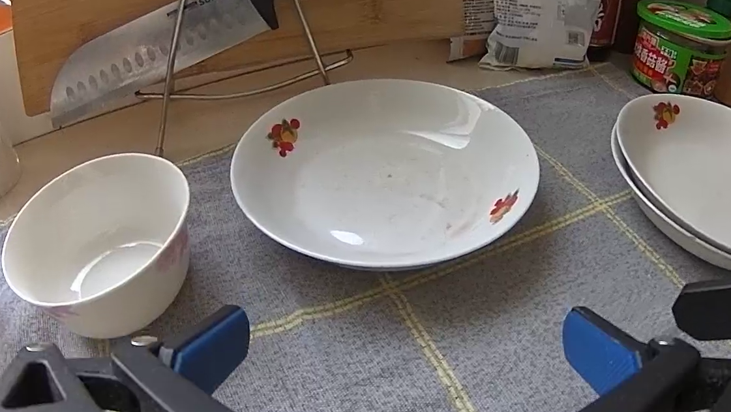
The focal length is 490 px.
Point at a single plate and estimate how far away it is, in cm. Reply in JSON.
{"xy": [385, 173], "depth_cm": 31.3}
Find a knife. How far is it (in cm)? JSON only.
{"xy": [231, 18], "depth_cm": 31.1}
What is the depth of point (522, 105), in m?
0.395
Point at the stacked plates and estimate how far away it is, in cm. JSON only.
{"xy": [723, 185], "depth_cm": 31.9}
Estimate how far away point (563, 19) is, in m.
0.419
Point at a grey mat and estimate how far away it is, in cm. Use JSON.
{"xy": [387, 345], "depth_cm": 22.2}
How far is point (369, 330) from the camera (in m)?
0.228
